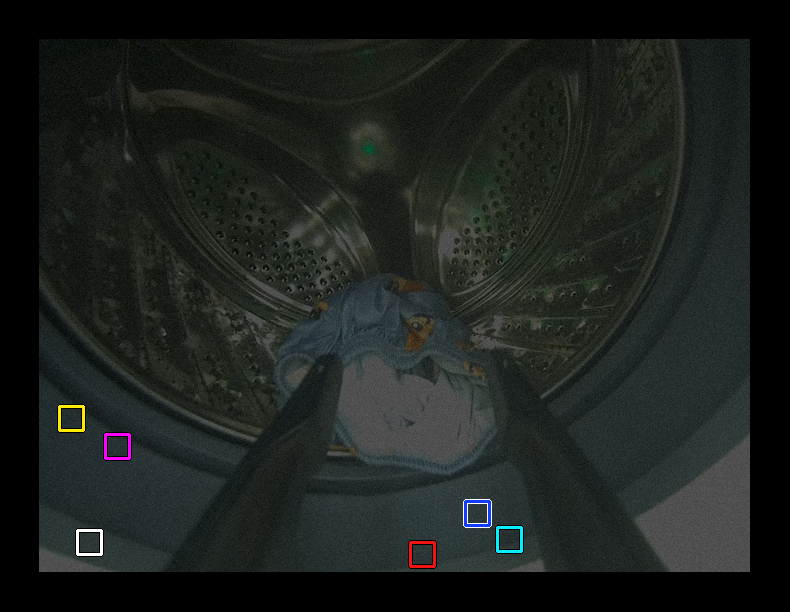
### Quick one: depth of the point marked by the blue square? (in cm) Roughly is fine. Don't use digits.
nineteen centimetres

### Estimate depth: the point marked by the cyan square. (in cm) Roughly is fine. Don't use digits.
eighteen centimetres

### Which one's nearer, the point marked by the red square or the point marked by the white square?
the point marked by the white square

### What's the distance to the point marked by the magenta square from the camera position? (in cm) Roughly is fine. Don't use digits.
nineteen centimetres

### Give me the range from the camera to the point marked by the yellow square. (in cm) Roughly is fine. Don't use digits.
eighteen centimetres

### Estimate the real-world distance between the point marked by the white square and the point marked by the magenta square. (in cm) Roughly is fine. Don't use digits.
five centimetres

